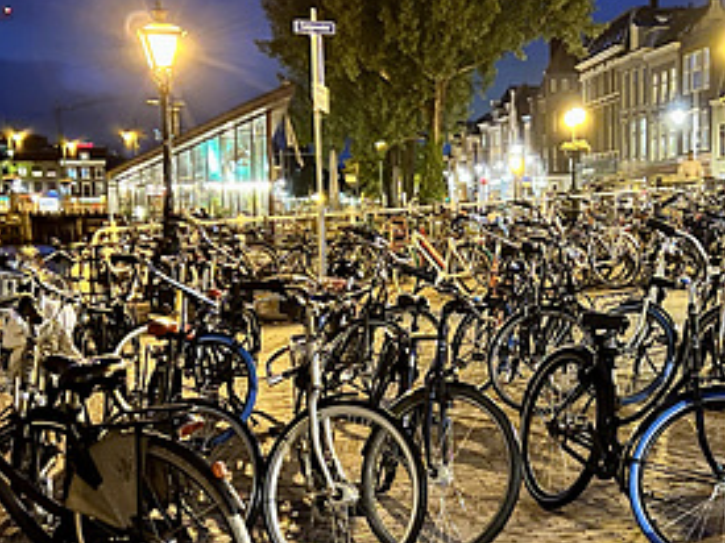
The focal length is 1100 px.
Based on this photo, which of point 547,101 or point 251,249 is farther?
point 547,101

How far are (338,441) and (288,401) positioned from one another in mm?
4054

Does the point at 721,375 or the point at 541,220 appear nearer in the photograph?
the point at 721,375

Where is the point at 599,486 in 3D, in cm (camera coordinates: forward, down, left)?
(583, 117, -128)

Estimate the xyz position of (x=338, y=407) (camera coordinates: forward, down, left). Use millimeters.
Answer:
(4525, 553, 93)

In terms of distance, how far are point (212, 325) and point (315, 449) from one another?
4.27m

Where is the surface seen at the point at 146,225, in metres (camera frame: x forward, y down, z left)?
(17.56, -0.67, 3.21)

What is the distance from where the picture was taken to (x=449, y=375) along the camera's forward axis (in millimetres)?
4992

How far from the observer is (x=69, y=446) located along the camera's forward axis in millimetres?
4154

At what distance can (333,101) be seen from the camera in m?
27.8

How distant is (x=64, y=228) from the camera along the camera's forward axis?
4731 centimetres

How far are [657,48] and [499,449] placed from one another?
47.5 m

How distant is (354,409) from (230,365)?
3079mm

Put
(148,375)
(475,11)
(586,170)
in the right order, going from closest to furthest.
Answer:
(148,375) → (475,11) → (586,170)

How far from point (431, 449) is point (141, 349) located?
3164mm

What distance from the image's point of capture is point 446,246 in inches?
600

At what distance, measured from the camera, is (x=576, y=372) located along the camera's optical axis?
18.7 feet

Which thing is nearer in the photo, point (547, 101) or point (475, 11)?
point (475, 11)

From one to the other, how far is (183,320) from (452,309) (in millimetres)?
1551

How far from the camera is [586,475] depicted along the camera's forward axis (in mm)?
5341

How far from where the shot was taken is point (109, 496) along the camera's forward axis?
4.09 m

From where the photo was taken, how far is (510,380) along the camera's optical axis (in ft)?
25.9

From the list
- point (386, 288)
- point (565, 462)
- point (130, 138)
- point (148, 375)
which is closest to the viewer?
point (565, 462)
